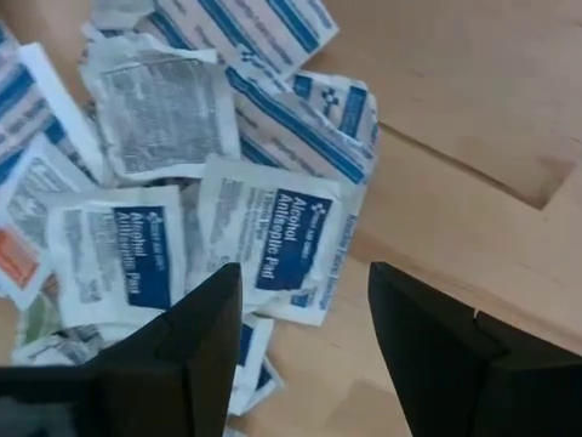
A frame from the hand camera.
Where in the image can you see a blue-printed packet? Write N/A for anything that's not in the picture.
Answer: (278, 243)
